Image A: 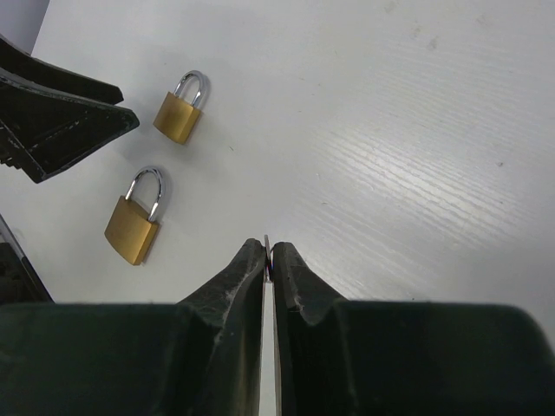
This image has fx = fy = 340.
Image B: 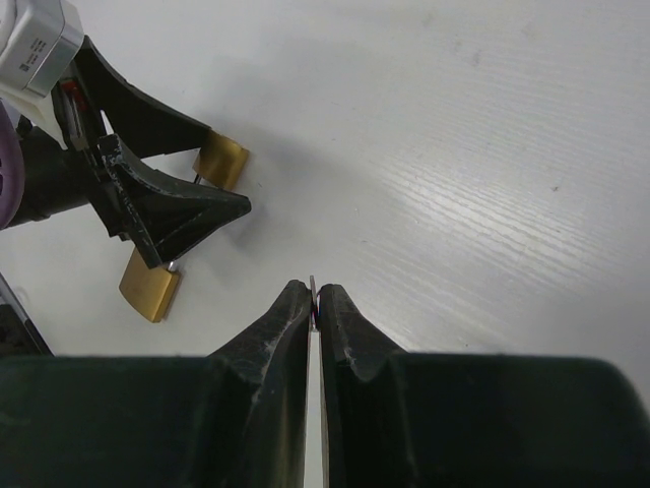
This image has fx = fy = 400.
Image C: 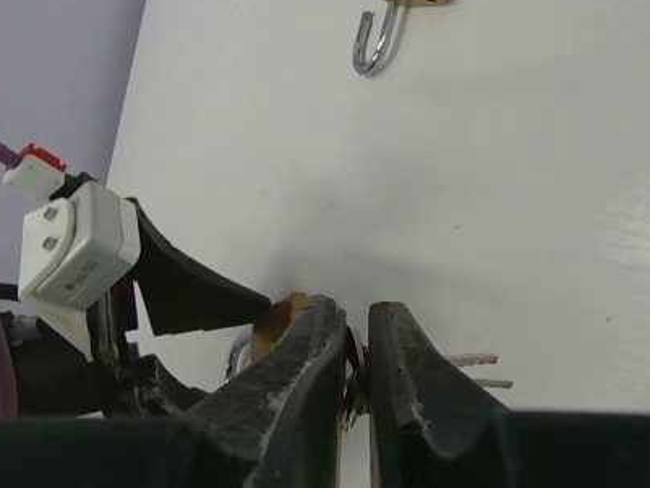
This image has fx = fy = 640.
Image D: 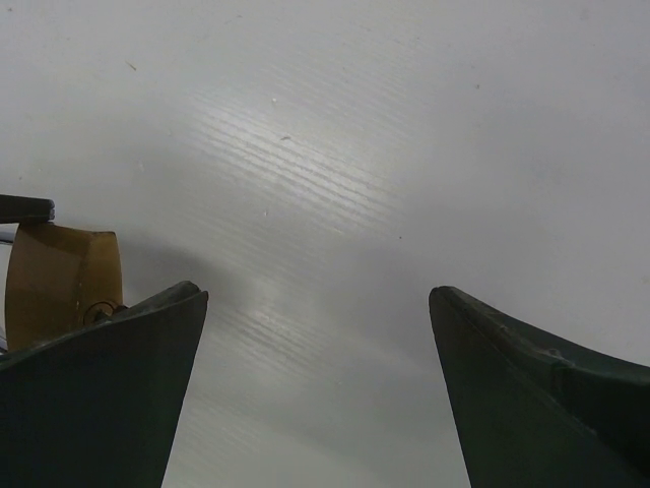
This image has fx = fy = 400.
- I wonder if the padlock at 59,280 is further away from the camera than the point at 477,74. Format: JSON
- {"answer": false}
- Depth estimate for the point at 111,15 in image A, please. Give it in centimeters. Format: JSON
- {"answer_cm": 45.3}
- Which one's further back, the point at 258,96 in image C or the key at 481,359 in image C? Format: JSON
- {"answer": "point at 258,96 in image C"}
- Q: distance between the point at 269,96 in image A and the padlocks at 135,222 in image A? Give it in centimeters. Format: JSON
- {"answer_cm": 19.0}
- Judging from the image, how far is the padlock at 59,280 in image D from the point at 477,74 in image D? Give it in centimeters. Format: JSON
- {"answer_cm": 23.3}
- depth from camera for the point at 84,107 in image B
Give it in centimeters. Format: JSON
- {"answer_cm": 25.0}
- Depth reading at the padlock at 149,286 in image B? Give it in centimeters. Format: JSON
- {"answer_cm": 36.8}
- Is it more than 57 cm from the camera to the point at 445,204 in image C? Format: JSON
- {"answer": false}
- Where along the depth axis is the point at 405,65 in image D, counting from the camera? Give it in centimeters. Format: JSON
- {"answer_cm": 23.4}
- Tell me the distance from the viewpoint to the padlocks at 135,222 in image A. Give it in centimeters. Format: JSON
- {"answer_cm": 35.7}
